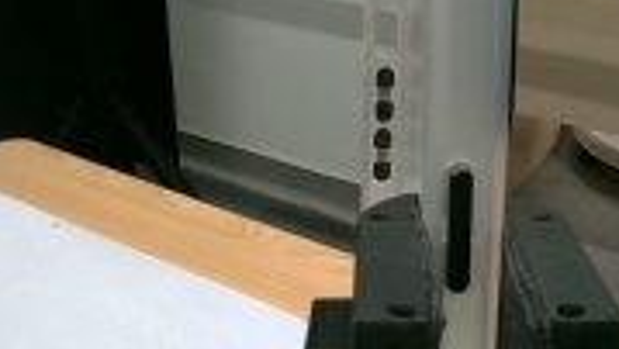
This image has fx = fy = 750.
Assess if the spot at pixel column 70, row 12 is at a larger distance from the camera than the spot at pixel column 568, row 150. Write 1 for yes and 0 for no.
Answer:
0
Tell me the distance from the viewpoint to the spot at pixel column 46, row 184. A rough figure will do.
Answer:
Approximately 0.6 meters
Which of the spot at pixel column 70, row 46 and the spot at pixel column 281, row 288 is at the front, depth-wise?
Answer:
The spot at pixel column 281, row 288
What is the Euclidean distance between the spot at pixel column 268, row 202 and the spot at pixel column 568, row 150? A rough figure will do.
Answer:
Approximately 0.9 meters
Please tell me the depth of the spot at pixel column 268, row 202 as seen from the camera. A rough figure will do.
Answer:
Approximately 1.8 meters
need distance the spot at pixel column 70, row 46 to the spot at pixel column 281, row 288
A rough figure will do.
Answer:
Approximately 1.2 meters
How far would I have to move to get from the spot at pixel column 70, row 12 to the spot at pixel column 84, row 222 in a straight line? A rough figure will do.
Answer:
Approximately 1.1 meters
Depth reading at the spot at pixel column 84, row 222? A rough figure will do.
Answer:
Approximately 0.6 meters
